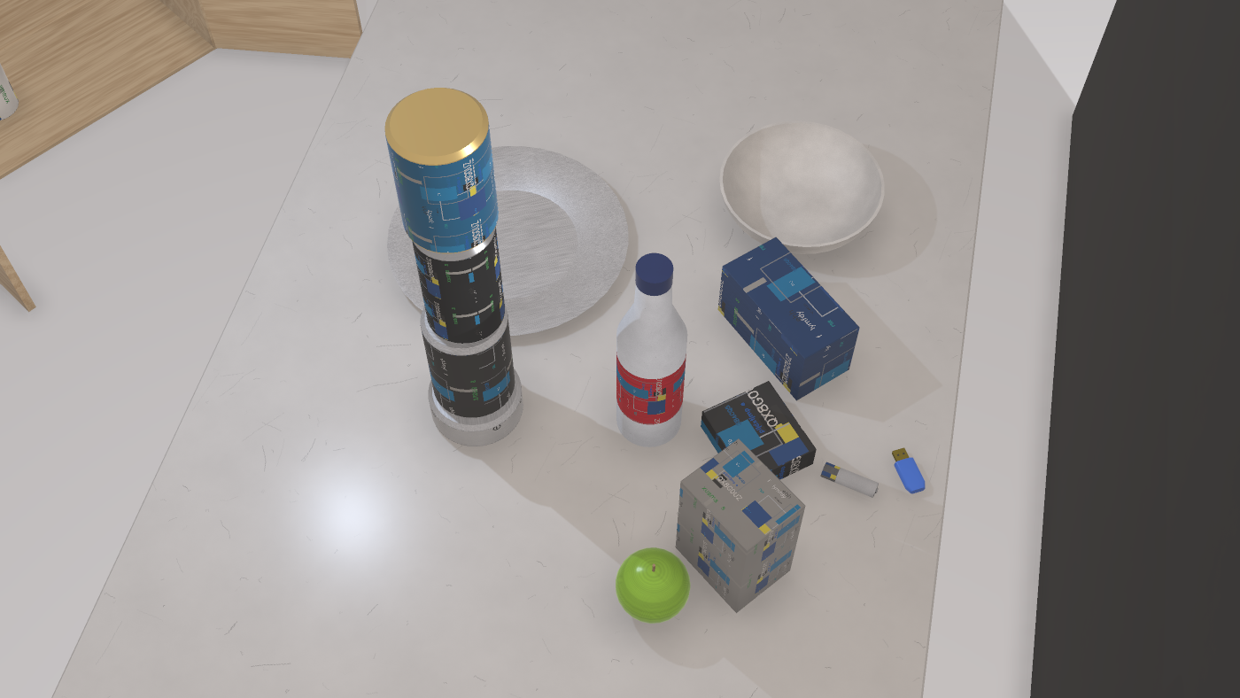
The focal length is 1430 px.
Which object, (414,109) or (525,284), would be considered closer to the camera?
(414,109)

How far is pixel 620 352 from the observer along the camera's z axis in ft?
3.935

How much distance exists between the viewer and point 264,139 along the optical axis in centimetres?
256.9

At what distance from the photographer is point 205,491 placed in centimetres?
127.4

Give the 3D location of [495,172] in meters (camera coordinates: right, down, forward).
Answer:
(-0.128, -0.182, 1.469)

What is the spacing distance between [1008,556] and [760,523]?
1109mm

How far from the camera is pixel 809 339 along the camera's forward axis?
4.198ft

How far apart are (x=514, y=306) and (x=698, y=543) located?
1.063 feet

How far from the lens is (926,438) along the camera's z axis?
4.282ft

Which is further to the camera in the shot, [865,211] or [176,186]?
[176,186]

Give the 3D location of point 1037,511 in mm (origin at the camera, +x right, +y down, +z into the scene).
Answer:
(631, 246, 2155)

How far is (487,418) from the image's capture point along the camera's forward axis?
1.276 meters

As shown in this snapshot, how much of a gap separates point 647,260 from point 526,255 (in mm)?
311

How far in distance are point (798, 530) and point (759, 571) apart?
0.047m

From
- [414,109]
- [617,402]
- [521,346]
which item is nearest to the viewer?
[414,109]

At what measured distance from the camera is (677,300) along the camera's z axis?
1.391 meters

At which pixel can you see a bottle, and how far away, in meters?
(651,358), 1.181 meters

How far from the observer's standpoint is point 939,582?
2090 millimetres
